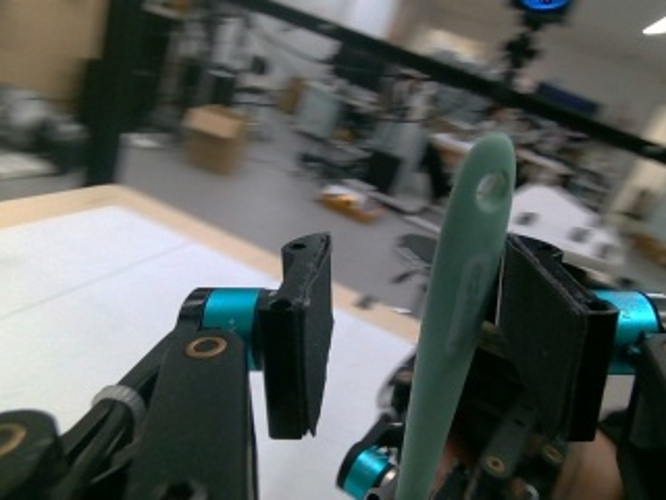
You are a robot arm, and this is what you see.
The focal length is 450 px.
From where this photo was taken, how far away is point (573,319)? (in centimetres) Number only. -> 6.8
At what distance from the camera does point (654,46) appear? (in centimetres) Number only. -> 408.8
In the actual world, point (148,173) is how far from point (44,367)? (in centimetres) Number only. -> 241.1
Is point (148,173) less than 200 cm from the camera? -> Nope
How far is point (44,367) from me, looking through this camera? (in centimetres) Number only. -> 36.2
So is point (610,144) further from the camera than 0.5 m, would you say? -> Yep
